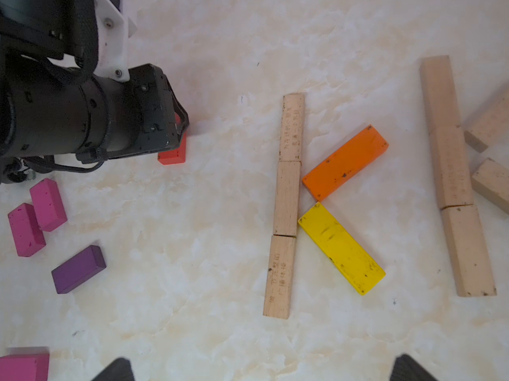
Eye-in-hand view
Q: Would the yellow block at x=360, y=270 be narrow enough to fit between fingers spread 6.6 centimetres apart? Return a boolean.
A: True
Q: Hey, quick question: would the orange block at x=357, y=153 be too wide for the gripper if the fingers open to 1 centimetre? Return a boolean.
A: True
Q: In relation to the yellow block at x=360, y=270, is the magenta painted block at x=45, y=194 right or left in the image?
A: Left
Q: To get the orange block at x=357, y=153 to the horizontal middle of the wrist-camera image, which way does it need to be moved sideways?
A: Left
